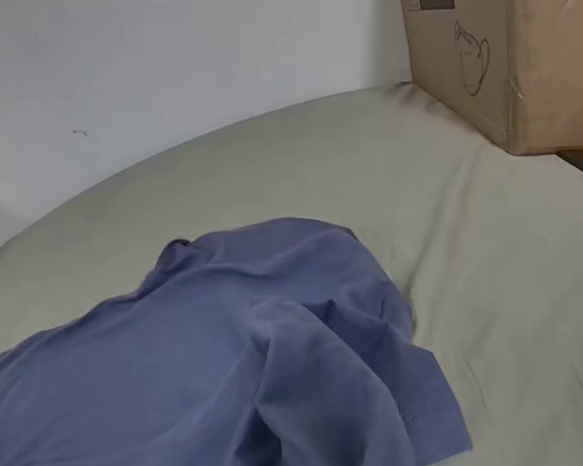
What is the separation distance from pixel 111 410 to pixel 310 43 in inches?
37.13

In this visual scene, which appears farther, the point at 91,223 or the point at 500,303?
the point at 91,223

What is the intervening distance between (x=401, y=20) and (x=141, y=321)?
94.7 centimetres

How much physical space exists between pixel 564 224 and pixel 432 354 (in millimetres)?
215

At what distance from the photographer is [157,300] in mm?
353

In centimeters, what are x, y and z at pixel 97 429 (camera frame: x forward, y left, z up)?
(25.5, 16.7, -14.2)

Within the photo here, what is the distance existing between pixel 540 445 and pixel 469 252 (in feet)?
0.59

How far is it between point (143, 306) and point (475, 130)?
0.53m

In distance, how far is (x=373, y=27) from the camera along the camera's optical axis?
35.92 inches

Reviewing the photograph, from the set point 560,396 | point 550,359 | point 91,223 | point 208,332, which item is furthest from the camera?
point 91,223

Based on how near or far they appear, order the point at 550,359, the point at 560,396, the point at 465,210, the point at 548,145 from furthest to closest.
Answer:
the point at 548,145
the point at 465,210
the point at 550,359
the point at 560,396

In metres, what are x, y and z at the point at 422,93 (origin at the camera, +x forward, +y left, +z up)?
(0.818, -0.280, 0.339)

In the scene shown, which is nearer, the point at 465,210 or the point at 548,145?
the point at 465,210

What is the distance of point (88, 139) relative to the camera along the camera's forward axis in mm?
1053

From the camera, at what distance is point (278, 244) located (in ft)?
1.14

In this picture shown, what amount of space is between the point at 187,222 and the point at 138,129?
0.66m

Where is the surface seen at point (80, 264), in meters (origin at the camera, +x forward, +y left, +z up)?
(0.581, 0.355, -0.029)

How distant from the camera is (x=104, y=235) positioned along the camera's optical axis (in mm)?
642

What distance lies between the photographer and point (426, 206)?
377 millimetres

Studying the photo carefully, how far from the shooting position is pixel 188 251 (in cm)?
39.8

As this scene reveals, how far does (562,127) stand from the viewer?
416 mm

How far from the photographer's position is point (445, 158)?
0.47 metres

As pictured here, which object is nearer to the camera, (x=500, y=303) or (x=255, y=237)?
(x=500, y=303)
